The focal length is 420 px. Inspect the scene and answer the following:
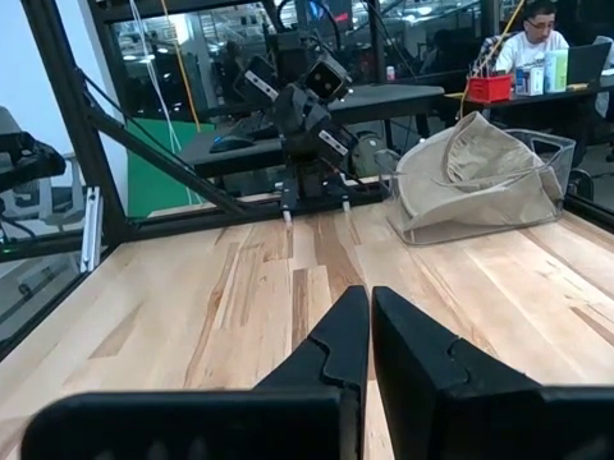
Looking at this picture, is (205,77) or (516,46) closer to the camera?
(516,46)

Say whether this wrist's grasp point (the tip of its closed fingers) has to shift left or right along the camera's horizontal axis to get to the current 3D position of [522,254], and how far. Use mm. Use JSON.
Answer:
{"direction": "right", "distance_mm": 248}

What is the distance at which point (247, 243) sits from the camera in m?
0.686

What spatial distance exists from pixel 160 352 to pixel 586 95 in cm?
294.6

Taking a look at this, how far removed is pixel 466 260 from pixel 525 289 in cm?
9.2

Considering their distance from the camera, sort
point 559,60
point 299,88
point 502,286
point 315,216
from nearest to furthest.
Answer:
point 502,286
point 299,88
point 315,216
point 559,60

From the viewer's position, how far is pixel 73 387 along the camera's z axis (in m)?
0.404

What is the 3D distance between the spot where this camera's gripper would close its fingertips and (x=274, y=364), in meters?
0.298

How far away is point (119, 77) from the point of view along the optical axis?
3548 mm

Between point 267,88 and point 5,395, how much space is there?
17.88 inches

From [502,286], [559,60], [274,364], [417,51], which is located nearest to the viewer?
[274,364]

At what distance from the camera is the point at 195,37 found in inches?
137.59

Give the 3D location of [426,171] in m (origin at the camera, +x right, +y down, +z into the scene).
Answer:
(0.188, -0.091, 0.640)

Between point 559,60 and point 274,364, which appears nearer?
point 274,364

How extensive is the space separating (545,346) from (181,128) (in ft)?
11.680

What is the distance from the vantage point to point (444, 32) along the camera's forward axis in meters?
3.388

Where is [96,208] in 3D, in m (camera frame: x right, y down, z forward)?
(-0.354, -0.036, 0.721)

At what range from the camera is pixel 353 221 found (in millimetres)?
693

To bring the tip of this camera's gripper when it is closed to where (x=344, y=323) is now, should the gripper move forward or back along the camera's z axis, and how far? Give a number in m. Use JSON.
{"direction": "back", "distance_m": 0.028}

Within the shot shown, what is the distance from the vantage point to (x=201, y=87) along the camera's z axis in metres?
3.607

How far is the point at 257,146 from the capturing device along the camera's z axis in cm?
115.5

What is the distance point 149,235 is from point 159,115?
320.8cm

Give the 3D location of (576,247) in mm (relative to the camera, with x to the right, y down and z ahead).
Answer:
(331, 21, 486)

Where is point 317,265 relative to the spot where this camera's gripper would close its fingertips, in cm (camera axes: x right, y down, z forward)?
(-0.2, 2.9, 45.6)

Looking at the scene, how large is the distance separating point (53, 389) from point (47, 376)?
2.9cm

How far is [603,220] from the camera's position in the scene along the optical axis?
0.522 meters

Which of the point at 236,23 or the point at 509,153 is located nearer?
the point at 509,153
